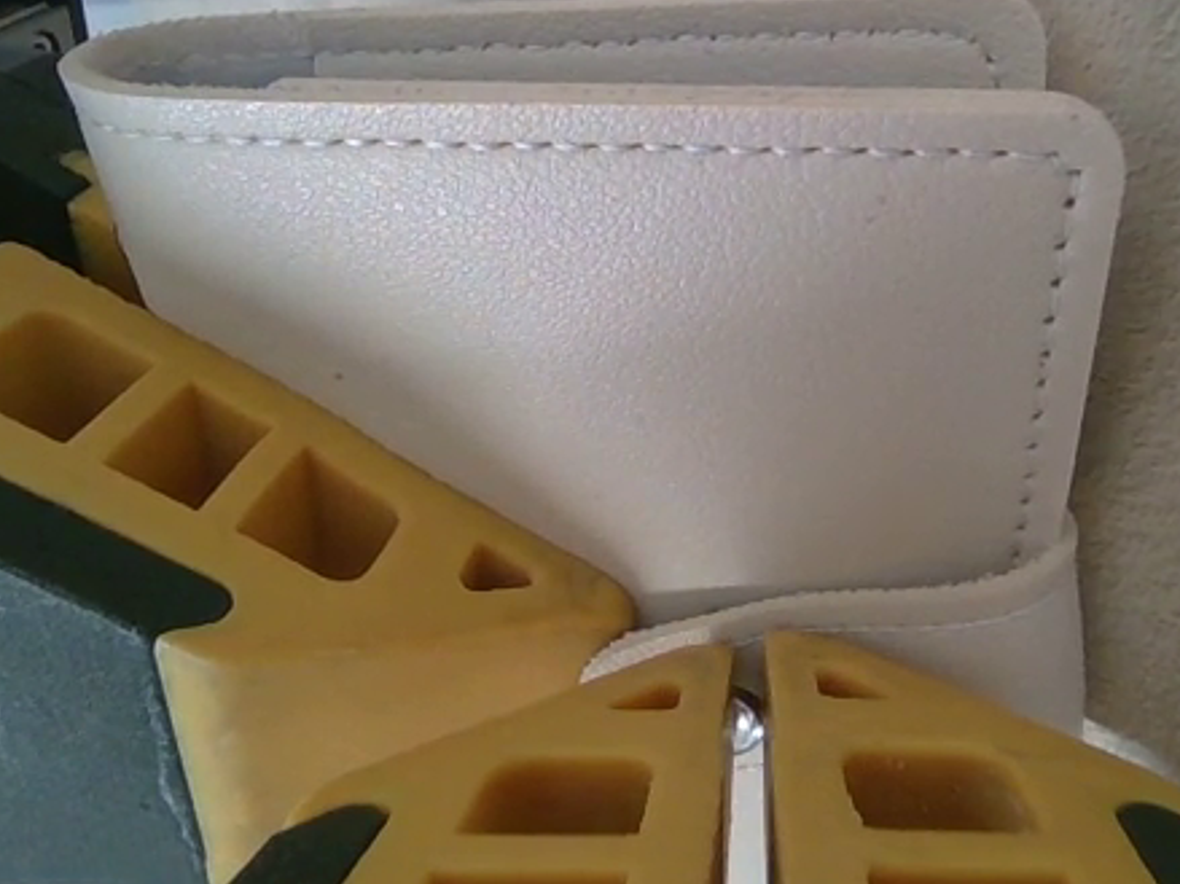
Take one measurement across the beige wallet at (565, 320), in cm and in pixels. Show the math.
Physical size ~ 7.6 cm
Endpoints: (143, 288), (1089, 361)
Size in pixels = sqrt((1089 - 143)**2 + (361 - 288)**2) = 949 px
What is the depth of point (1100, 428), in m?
0.085
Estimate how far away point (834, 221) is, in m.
0.072
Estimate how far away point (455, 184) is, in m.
0.076
